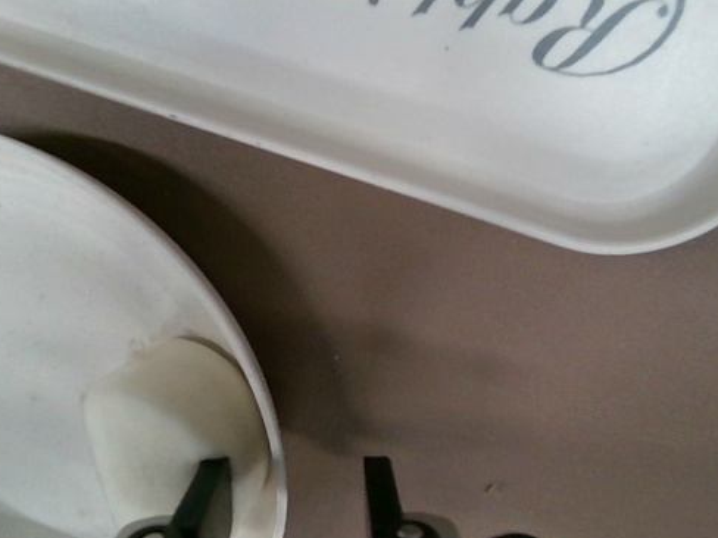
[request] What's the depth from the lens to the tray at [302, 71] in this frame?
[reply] 5.6 inches or so.
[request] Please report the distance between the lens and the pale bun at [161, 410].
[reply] The camera is 5.8 inches from the pale bun at [161, 410].
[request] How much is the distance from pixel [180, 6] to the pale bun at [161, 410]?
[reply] Somewhere around 4.1 inches.
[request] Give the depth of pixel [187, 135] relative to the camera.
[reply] Pixel [187, 135] sits about 6.2 inches away.
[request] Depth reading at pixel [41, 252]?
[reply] Close to 6.8 inches.
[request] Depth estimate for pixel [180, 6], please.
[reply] Pixel [180, 6] sits about 5.6 inches away.
